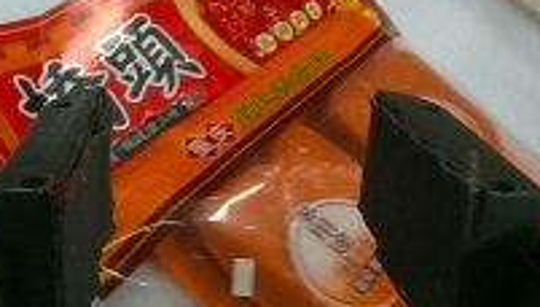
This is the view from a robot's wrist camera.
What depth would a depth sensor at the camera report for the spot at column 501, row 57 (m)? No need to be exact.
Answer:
0.30 metres
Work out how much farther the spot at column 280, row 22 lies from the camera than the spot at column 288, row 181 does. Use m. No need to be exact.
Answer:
0.05 metres
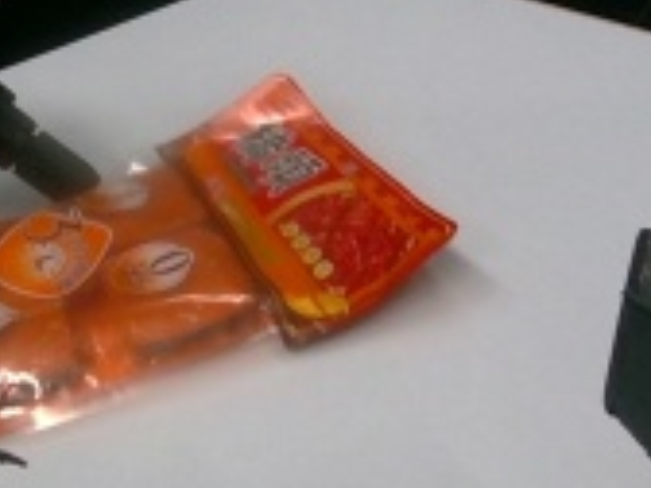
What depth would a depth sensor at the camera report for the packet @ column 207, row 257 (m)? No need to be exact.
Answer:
0.40 metres
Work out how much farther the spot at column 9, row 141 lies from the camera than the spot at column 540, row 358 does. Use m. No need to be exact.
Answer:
0.06 metres
